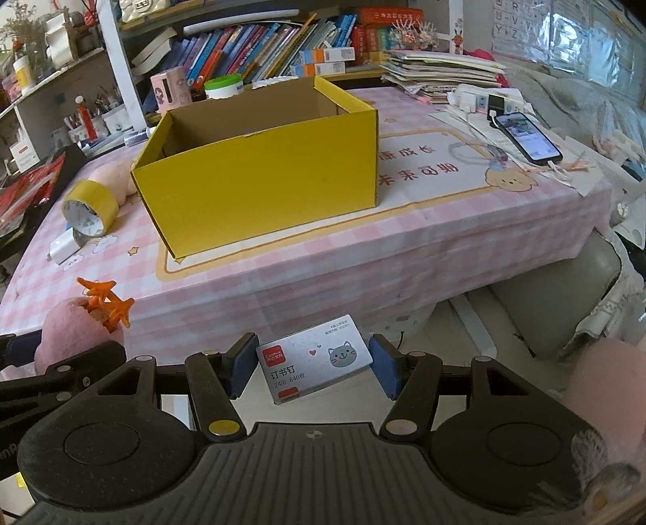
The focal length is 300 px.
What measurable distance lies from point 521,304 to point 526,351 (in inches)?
7.40

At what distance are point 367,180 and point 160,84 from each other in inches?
22.07

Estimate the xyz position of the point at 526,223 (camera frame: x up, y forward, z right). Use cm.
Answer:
(6.5, 35.5, 31.4)

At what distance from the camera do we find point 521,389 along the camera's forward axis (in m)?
0.07

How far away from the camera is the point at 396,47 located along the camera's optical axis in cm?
69.3

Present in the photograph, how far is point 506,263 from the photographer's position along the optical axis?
0.41 m

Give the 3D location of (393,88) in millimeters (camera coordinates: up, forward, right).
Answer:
(497, 709, 227)

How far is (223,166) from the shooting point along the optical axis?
25.9 cm

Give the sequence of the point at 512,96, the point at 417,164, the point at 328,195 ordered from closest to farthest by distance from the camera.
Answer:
1. the point at 328,195
2. the point at 417,164
3. the point at 512,96

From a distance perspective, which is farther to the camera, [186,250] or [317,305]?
[317,305]

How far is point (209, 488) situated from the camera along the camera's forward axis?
0.04 m

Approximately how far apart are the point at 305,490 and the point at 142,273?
333 mm

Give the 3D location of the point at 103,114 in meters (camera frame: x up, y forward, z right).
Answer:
(0.495, 0.706, -0.670)

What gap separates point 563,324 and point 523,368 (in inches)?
9.63

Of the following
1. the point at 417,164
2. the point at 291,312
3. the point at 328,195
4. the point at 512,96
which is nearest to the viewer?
the point at 328,195

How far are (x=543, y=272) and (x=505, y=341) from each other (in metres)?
0.34

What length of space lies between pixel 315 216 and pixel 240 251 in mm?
90

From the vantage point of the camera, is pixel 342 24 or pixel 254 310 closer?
pixel 254 310

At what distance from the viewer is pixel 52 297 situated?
0.30 m

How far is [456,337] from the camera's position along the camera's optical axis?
3.271ft

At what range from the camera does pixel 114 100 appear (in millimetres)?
710

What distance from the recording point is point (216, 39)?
2.002ft

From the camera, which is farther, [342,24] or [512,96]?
[342,24]
